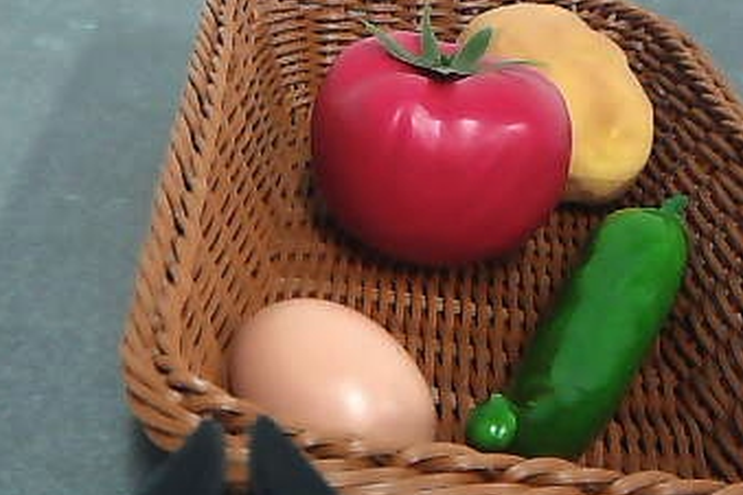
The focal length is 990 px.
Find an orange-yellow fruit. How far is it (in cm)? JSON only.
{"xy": [595, 88], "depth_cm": 35.8}
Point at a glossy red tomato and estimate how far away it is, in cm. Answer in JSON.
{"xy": [441, 145], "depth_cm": 30.2}
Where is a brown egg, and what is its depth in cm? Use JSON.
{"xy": [332, 375], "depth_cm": 24.2}
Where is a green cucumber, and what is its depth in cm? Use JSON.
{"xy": [595, 331], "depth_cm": 28.3}
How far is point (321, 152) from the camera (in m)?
0.332
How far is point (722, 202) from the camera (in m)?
0.334
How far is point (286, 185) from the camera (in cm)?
38.9
